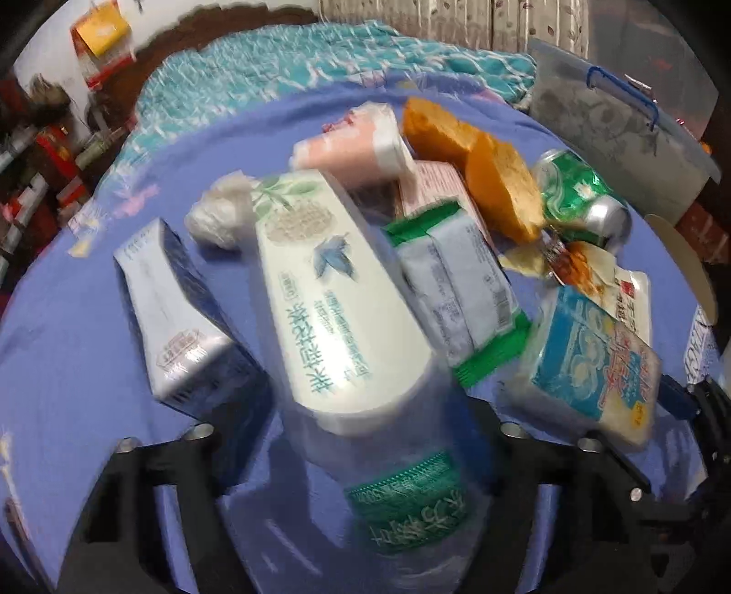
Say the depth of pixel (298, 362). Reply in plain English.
In camera coordinates, pixel (298, 362) has a depth of 80mm.
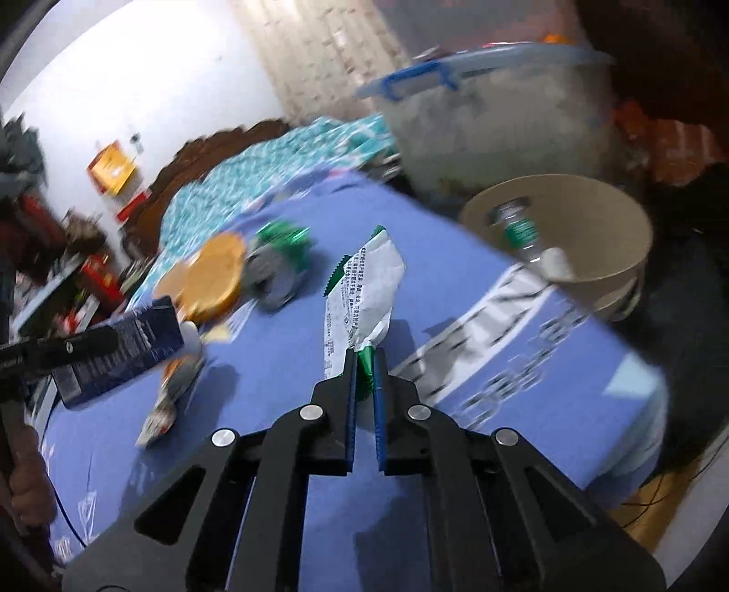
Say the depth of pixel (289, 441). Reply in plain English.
In camera coordinates, pixel (289, 441) has a depth of 63mm.
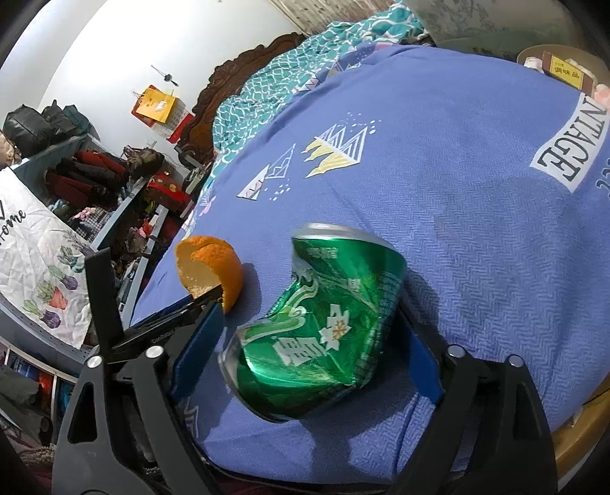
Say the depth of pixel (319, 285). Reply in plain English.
In camera coordinates, pixel (319, 285) has a depth of 100mm.
